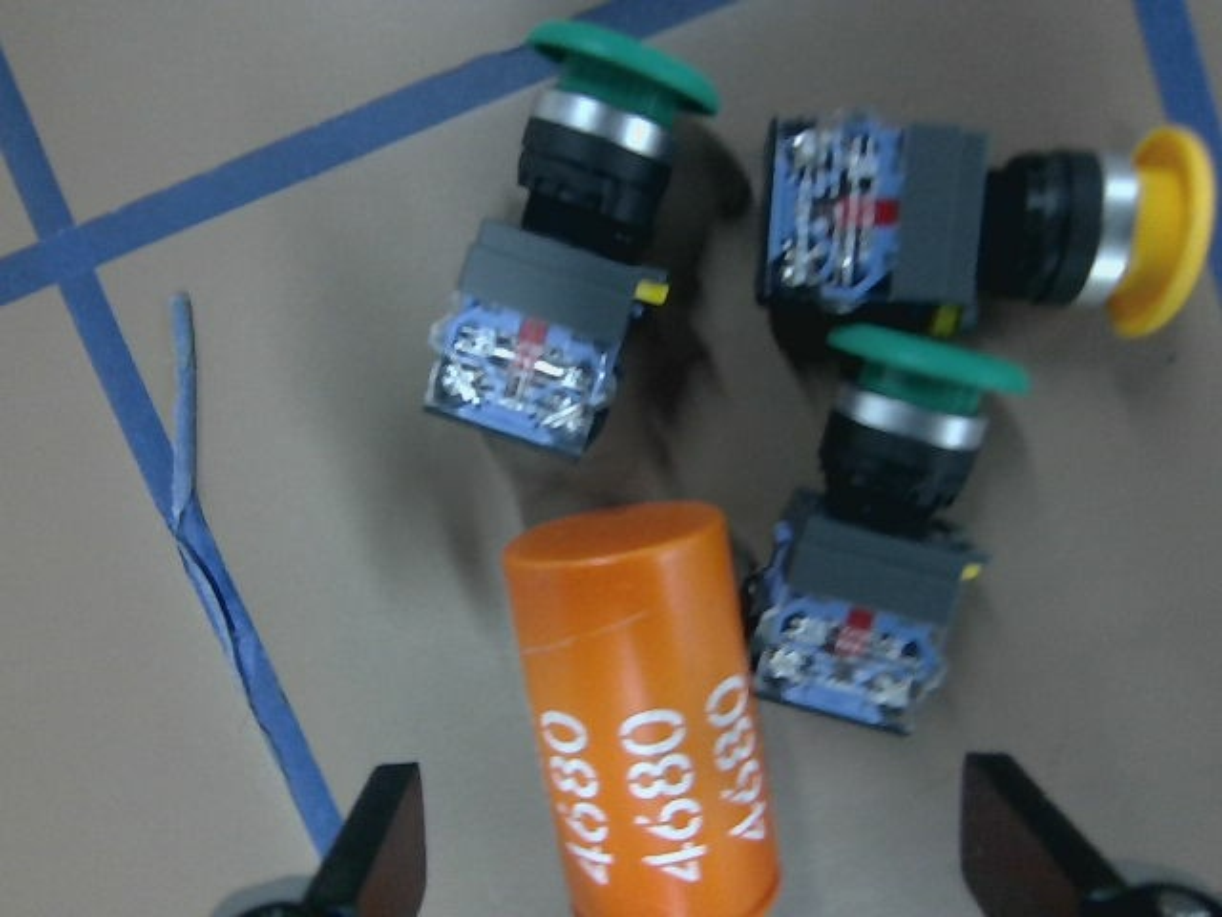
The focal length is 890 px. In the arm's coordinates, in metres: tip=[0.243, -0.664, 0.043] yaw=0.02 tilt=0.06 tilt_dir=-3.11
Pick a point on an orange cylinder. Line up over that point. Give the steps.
Orange cylinder: pixel (621, 593)
Where the gripper would land: (684, 774)
Error right in the picture ≈ -0.010 m
Error up in the picture ≈ 0.034 m
Picture right, in the arm's axes = (cos(yaw), sin(yaw)) = (cos(0.02), sin(0.02)) = (1.000, 0.020)
Picture up, in the arm's axes = (-sin(yaw), cos(yaw)) = (-0.020, 1.000)
Move = error right × picture right + error up × picture up = -0.010 × (1.000, 0.020) + 0.034 × (-0.020, 1.000) = (-0.011, 0.034) m
Target = tip + move = (0.243, -0.664) + (-0.011, 0.034) = (0.232, -0.630) m
Distance to move = √((-0.011)² + 0.034²) = 0.036 m
Lined up to begin with (within 0.02 m)? 0.036 ≥ 0.02, so no
